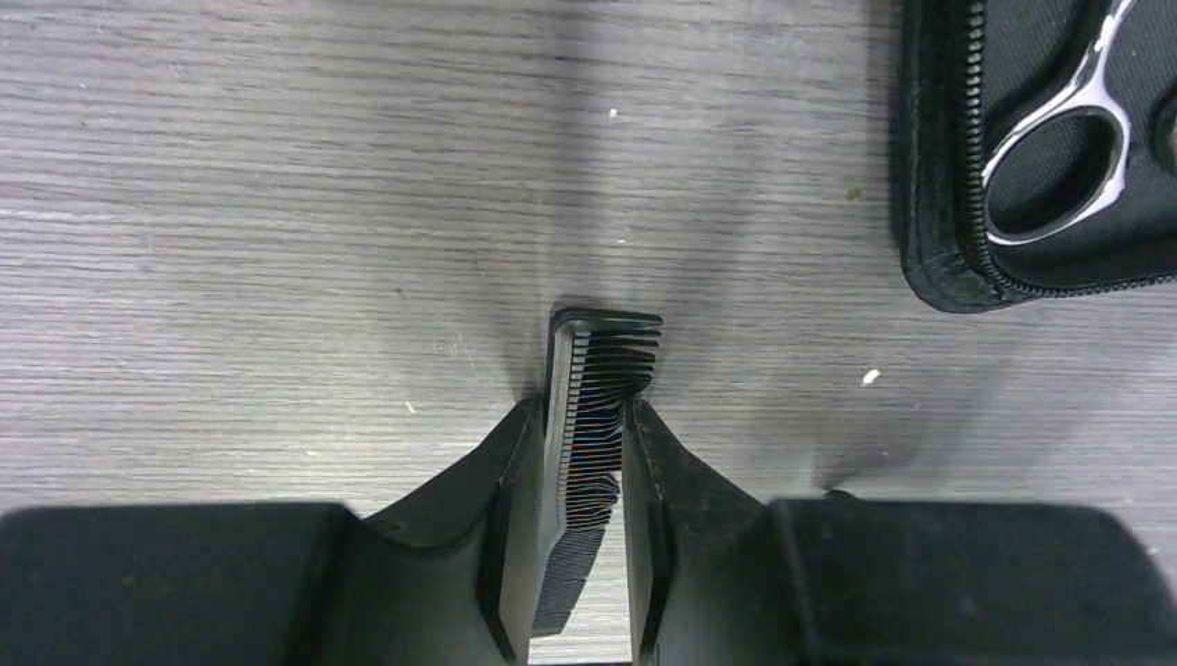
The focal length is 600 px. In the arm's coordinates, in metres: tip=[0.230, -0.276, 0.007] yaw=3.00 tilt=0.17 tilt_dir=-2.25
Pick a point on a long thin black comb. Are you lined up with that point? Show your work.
Long thin black comb: pixel (603, 343)
Going straight down, the gripper lands at: (575, 408)
Error right in the image ≈ 0.006 m
Error up in the image ≈ 0.023 m
Image right, in the arm's axes = (cos(yaw), sin(yaw)) = (cos(3.00), sin(3.00)) = (-0.990, 0.141)
Image up, in the arm's axes = (-sin(yaw), cos(yaw)) = (-0.141, -0.990)
Move = error right × image right + error up × image up = 0.006 × (-0.990, 0.141) + 0.023 × (-0.141, -0.990) = (-0.009, -0.022) m
Target = tip + move = (0.230, -0.276) + (-0.009, -0.022) = (0.221, -0.298) m
Length of the move = √((-0.009)² + (-0.022)²) = 0.024 m
Lined up (within 0.02 m)? 0.024 ≥ 0.02, so no
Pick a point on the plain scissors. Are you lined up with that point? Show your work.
Plain scissors: pixel (1080, 97)
Going straight down, the gripper lands at: (575, 408)
Error right in the image ≈ 0.076 m
Error up in the image ≈ 0.081 m
Image right, in the arm's axes = (cos(yaw), sin(yaw)) = (cos(3.00), sin(3.00)) = (-0.990, 0.141)
Image up, in the arm's axes = (-sin(yaw), cos(yaw)) = (-0.141, -0.990)
Move = error right × image right + error up × image up = 0.076 × (-0.990, 0.141) + 0.081 × (-0.141, -0.990) = (-0.087, -0.069) m
Target = tip + move = (0.230, -0.276) + (-0.087, -0.069) = (0.143, -0.345) m
Length of the move = √((-0.087)² + (-0.069)²) = 0.111 m
Lined up (within 0.02 m)? 0.111 ≥ 0.02, so no
